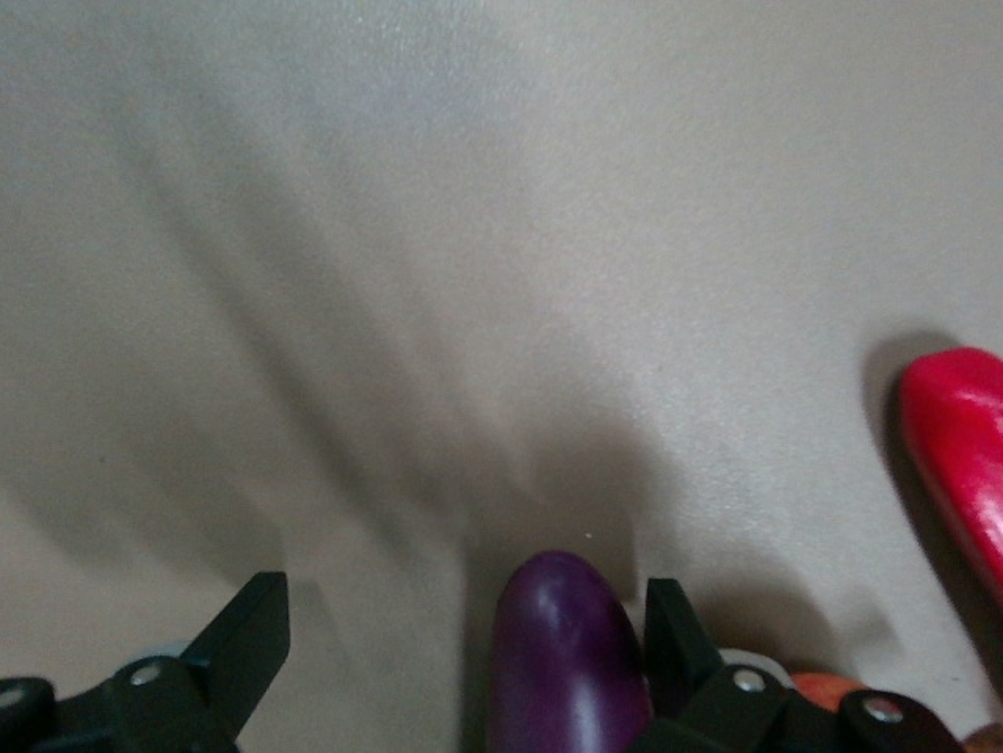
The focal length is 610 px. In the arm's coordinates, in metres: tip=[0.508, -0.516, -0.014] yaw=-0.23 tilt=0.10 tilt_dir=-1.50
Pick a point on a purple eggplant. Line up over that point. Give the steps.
Purple eggplant: at (569, 694)
Going straight down, the gripper lands at: (468, 613)
Error right in the image: about 0.022 m
Error up in the image: about 0.005 m, after correcting for the viewing angle (in raw pixels, the point is below the landing spot)
Image right, in the arm's axes = (cos(yaw), sin(yaw)) = (cos(-0.23), sin(-0.23)) = (0.974, -0.228)
Image up, in the arm's axes = (-sin(yaw), cos(yaw)) = (0.228, 0.974)
Move = error right * image right + error up * image up = 0.022 * (0.974, -0.228) + 0.005 * (0.228, 0.974) = (0.023, 0.000) m
Goal = tip + move = (0.508, -0.516) + (0.023, 0.000) = (0.531, -0.516) m
Distance to move = sqrt(0.023^2 + 0.000^2) = 0.023 m
Lined up already (within 0.02 m)? 0.023 >= 0.02, so no
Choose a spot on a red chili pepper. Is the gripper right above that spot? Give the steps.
Red chili pepper: at (952, 388)
Going straight down, the gripper lands at: (468, 613)
Error right in the image: about 0.107 m
Error up in the image: about 0.064 m
Image right, in the arm's axes = (cos(yaw), sin(yaw)) = (cos(-0.23), sin(-0.23)) = (0.974, -0.228)
Image up, in the arm's axes = (-sin(yaw), cos(yaw)) = (0.228, 0.974)
Move = error right * image right + error up * image up = 0.107 * (0.974, -0.228) + 0.064 * (0.228, 0.974) = (0.119, 0.038) m
Goal = tip + move = (0.508, -0.516) + (0.119, 0.038) = (0.627, -0.478) m
Distance to move = sqrt(0.119^2 + 0.038^2) = 0.125 m
Lined up (within 0.02 m)? 0.125 >= 0.02, so no
